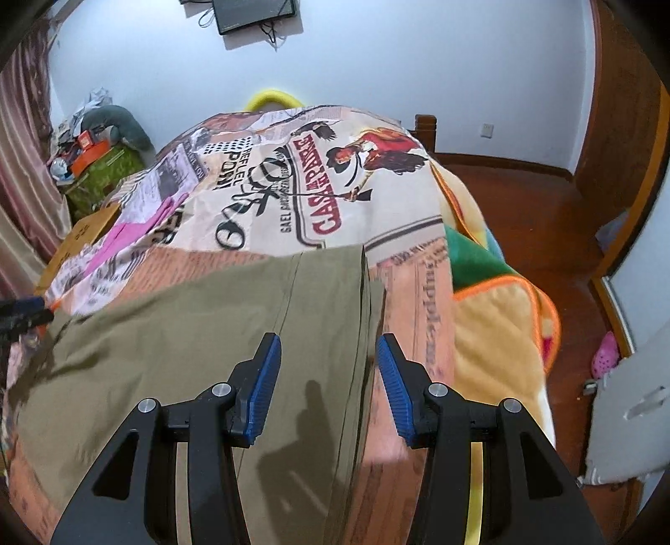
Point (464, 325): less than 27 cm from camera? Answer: Yes
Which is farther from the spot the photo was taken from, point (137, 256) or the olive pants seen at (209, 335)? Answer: point (137, 256)
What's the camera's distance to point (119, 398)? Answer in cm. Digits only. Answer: 15.1
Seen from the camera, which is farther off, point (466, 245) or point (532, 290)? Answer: point (466, 245)
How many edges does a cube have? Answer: Twelve edges
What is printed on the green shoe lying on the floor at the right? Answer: The shoe is pink, not green
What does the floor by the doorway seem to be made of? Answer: Reddish-brown wood
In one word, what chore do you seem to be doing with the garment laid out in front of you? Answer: Folding
